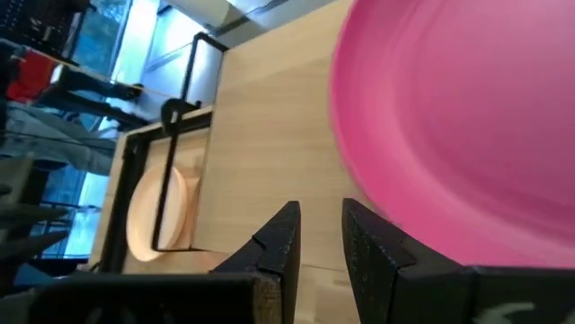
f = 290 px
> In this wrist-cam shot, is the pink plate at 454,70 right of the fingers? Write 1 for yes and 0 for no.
1
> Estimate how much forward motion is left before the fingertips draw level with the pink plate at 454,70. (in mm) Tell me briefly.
About 53 millimeters along the axis.
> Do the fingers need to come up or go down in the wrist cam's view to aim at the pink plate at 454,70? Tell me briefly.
Up, as the camera sees it.
